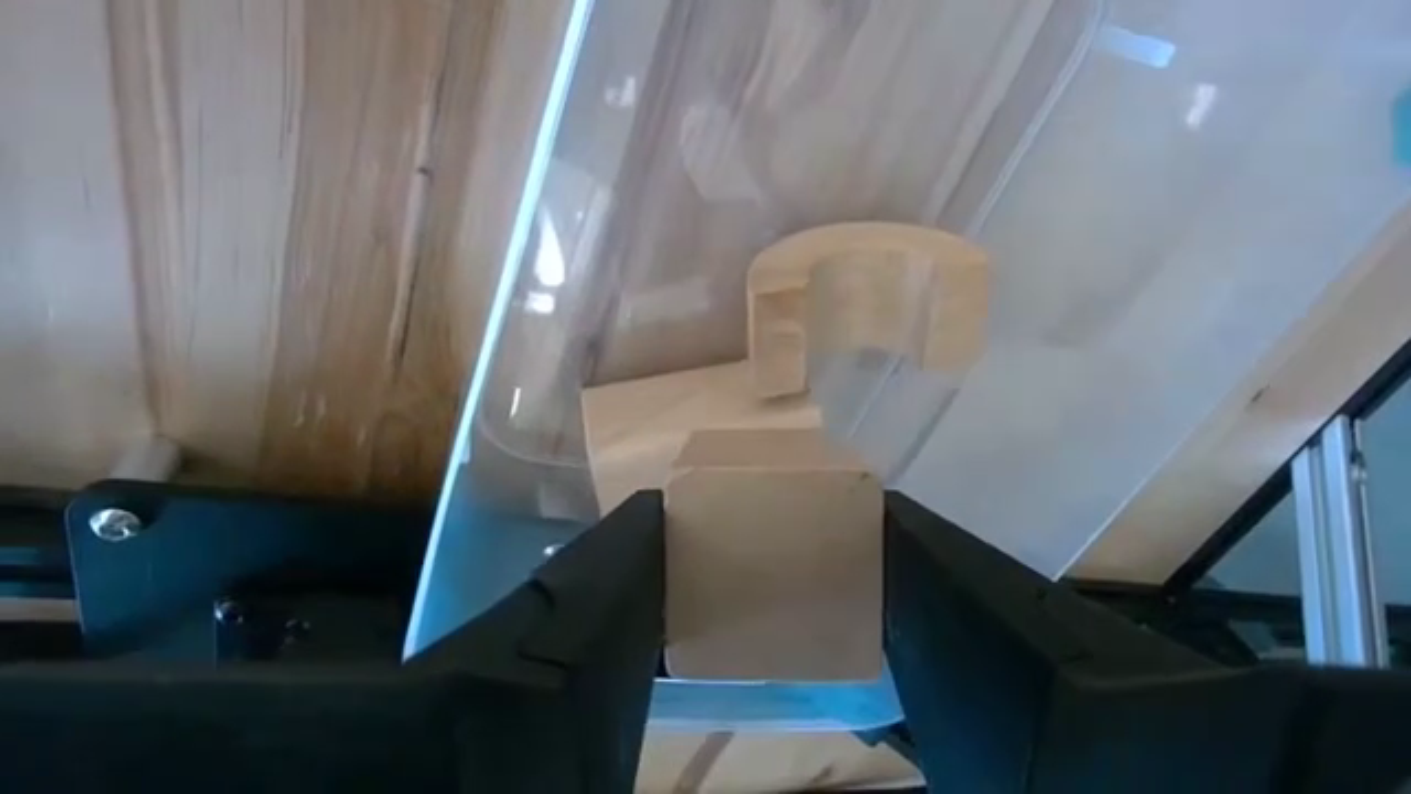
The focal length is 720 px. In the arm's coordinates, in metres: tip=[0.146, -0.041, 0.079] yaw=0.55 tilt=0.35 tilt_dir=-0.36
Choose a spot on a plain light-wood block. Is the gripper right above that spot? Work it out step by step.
Plain light-wood block: pixel (772, 495)
Spot straight below the gripper: (776, 528)
Gap right in the picture ≈ -0.002 m
Gap up in the picture ≈ 0.013 m
Picture right, in the arm's axes = (cos(yaw), sin(yaw)) = (cos(0.55), sin(0.55)) = (0.853, 0.523)
Picture up, in the arm's axes = (-sin(yaw), cos(yaw)) = (-0.523, 0.853)
Move = gap right × picture right + gap up × picture up = -0.002 × (0.853, 0.523) + 0.013 × (-0.523, 0.853) = (-0.009, 0.010) m
New position = tip + move = (0.146, -0.041) + (-0.009, 0.010) = (0.137, -0.031) m
Distance to move = √((-0.009)² + 0.010²) = 0.013 m
Lined up (within 0.02 m)? 0.013 < 0.02, so yes
